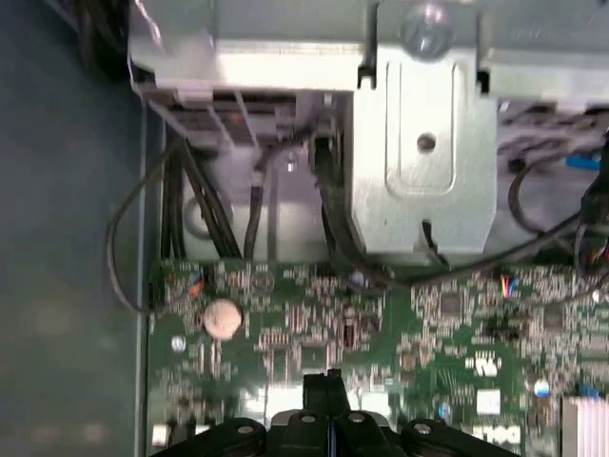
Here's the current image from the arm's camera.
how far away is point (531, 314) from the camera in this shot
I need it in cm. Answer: approx. 20.6 cm
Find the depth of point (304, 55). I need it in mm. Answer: approx. 124 mm
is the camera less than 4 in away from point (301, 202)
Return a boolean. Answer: false
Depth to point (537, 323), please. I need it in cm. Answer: approx. 20.7 cm
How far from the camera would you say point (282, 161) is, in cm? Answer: approx. 21.6 cm
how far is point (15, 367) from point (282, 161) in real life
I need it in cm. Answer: approx. 15.2 cm
